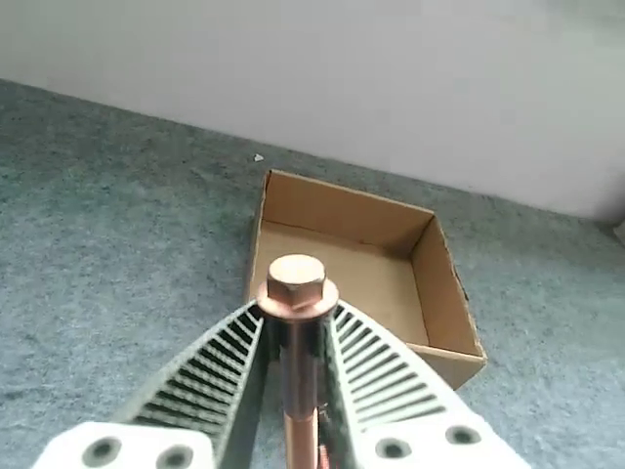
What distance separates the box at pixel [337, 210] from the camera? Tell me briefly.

The depth is 37.7 centimetres.

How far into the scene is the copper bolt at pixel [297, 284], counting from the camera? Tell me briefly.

The camera is 11.2 centimetres from the copper bolt at pixel [297, 284].

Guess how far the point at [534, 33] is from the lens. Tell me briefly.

Maybe 42.2 centimetres.

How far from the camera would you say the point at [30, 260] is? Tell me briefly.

Maybe 28.6 centimetres.

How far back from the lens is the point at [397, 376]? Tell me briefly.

It's 9.2 centimetres away.

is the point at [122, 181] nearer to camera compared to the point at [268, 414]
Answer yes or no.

no

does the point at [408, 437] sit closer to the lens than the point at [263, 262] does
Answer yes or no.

yes

